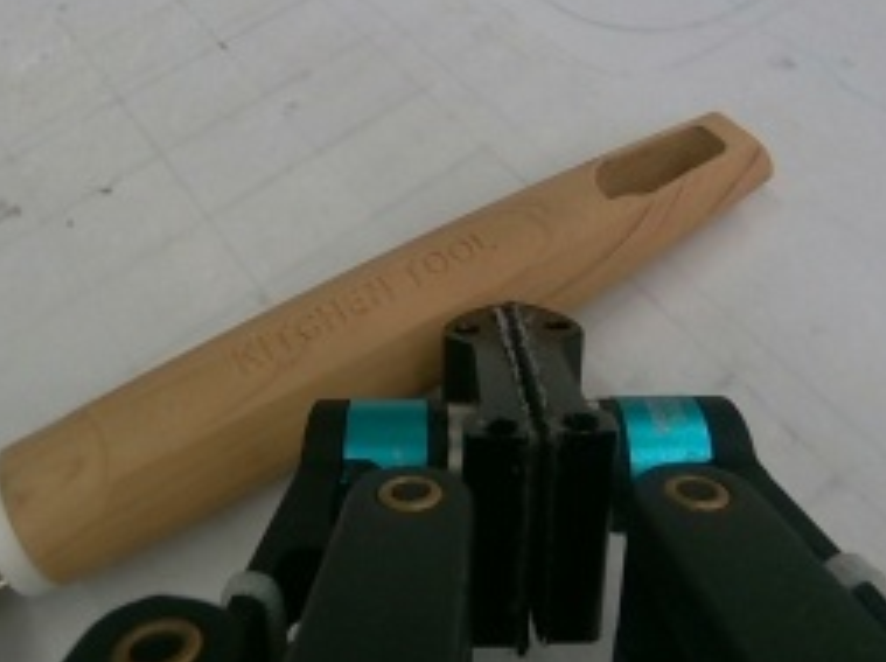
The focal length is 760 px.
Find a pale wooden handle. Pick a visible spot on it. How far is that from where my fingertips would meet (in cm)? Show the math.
Where the fingertips would meet: pixel (486, 387), depth ≈ 11.2 cm
Pale wooden handle: pixel (166, 450), depth ≈ 10.0 cm
Ahead = object depth − fingertip depth = 10.0 − 11.2 = -1.2 cm
Right of the fingertips ≈ -4.3 cm
Down from the fingertips ≈ 0.8 cm
Straight-line distance = √(ahead² + right² + down²) = √((-1.2)² + (-4.3)² + 0.8²) = 4.5 cm
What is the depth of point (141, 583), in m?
0.105
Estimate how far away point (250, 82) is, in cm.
15.0
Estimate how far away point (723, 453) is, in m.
0.075
